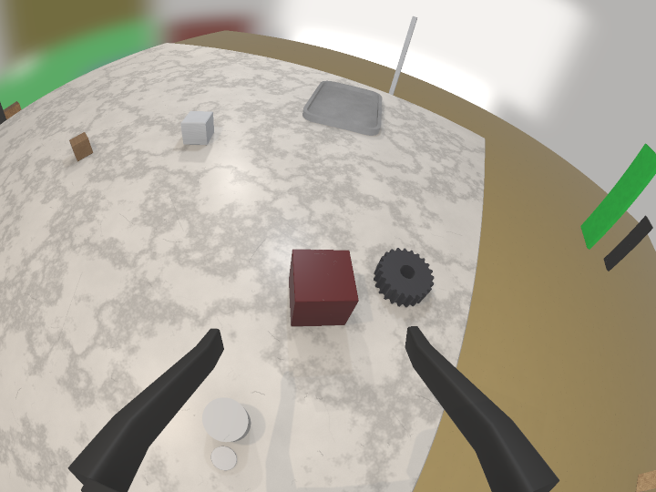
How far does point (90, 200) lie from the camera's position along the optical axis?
28.8cm

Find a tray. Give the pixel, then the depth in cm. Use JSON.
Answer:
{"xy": [345, 107], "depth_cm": 54.2}

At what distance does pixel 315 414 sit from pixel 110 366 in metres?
0.181

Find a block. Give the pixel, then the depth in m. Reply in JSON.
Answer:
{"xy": [322, 287], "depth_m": 0.220}

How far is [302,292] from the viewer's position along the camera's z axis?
0.214 metres

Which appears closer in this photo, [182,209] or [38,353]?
[38,353]

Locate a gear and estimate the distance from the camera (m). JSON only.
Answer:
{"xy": [399, 284], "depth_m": 0.270}

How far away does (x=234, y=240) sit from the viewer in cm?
29.2

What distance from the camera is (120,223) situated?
277 millimetres

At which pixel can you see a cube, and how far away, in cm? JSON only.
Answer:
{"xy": [198, 128], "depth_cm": 36.6}

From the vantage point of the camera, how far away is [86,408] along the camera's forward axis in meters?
0.154

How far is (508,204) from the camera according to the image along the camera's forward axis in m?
1.973

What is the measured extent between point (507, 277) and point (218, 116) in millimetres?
1668

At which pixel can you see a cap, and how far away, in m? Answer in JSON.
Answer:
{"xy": [226, 420], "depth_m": 0.165}

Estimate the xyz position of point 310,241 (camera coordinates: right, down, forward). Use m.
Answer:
(-0.019, -0.004, 0.310)

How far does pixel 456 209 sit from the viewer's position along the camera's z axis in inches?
15.67

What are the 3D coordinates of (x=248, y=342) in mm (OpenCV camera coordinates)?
(-68, 82, 229)

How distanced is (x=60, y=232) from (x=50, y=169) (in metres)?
0.184

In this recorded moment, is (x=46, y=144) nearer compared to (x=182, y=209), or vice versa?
(x=182, y=209)

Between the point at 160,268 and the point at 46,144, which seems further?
the point at 46,144

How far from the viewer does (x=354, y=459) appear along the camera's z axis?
0.594ft

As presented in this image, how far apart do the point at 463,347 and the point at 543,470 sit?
4.243 feet

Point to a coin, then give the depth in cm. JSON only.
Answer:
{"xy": [223, 457], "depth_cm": 16.4}
